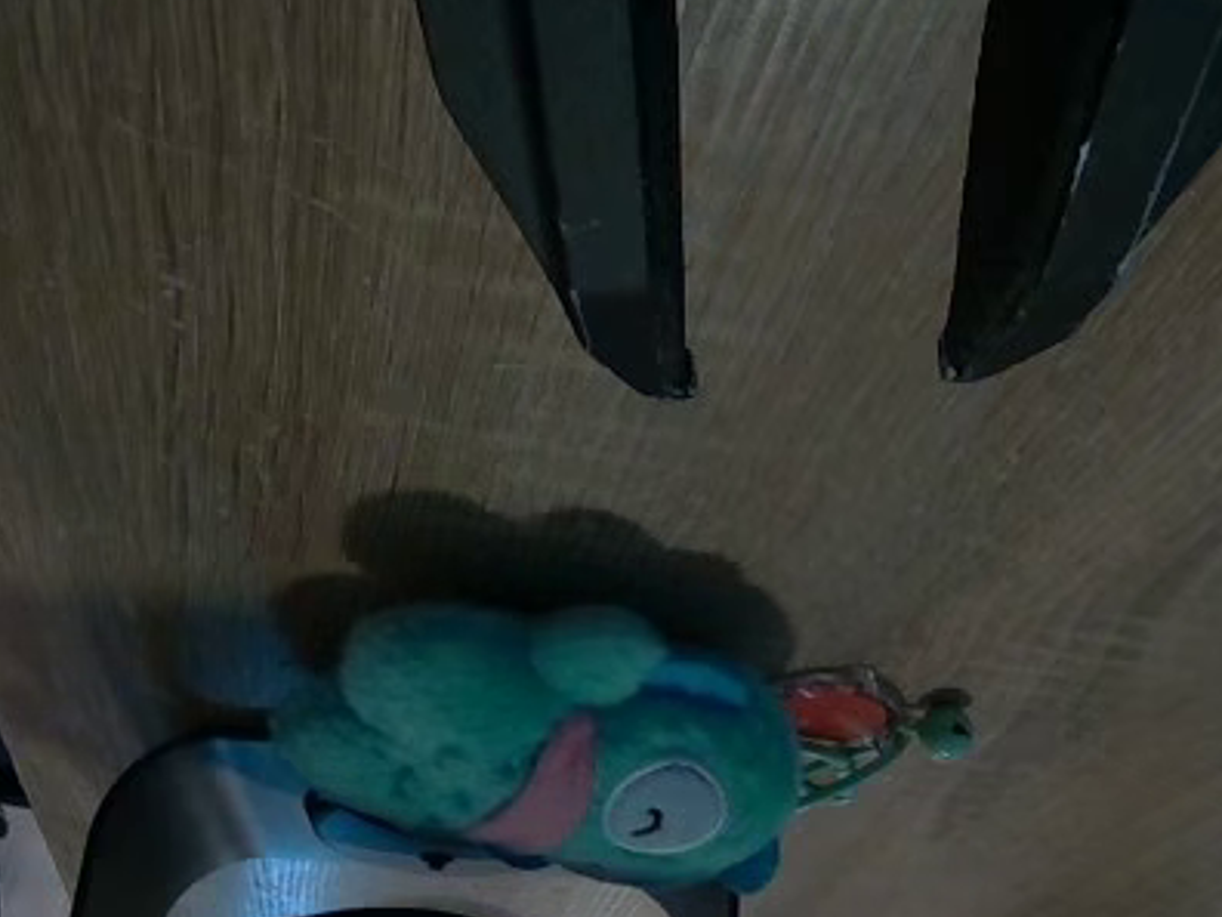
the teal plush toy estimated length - 10cm
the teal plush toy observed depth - 23cm
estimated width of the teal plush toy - 5cm
